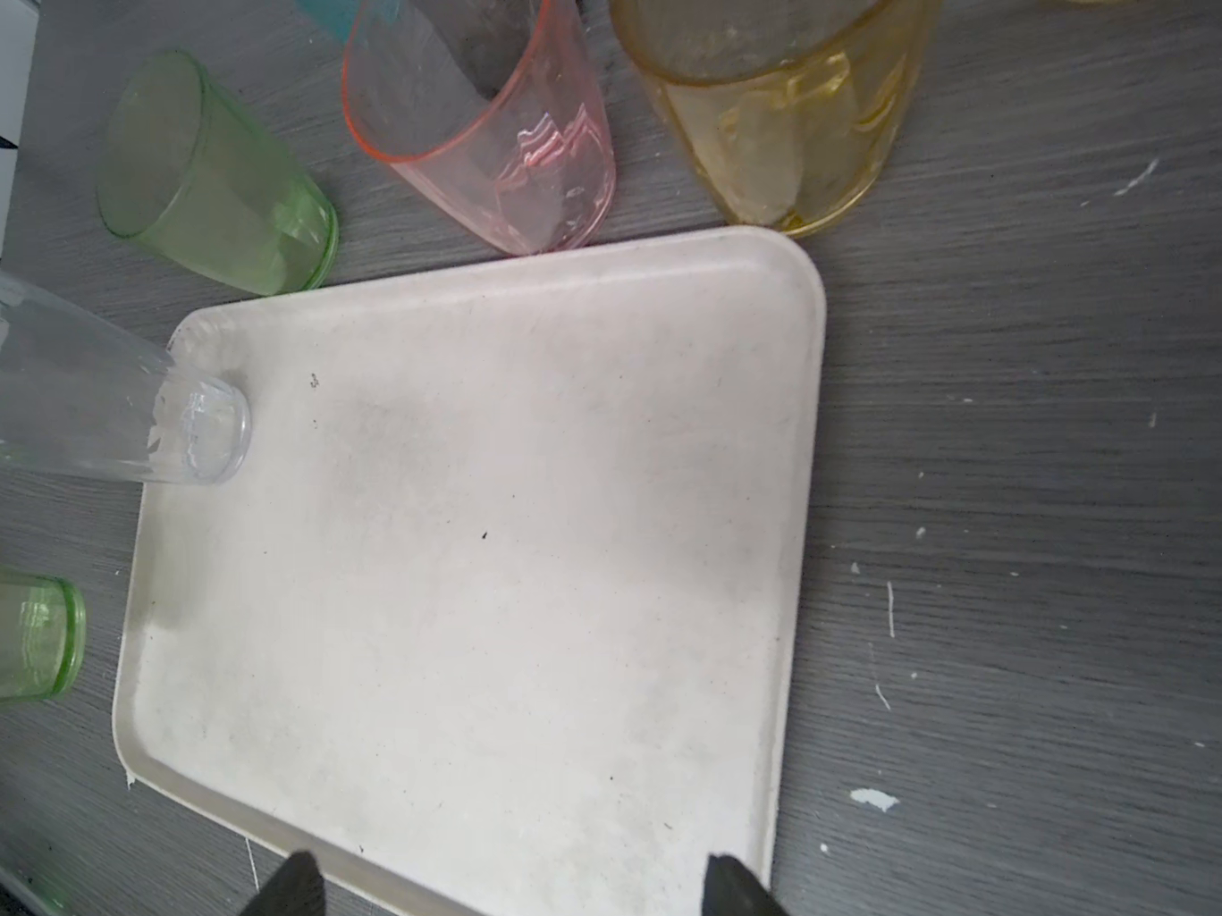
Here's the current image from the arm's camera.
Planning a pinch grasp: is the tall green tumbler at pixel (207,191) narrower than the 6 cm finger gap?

no

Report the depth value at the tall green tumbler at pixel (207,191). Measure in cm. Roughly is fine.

About 26 cm.

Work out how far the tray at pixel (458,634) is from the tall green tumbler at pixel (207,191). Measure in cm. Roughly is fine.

Best guess: 21 cm.

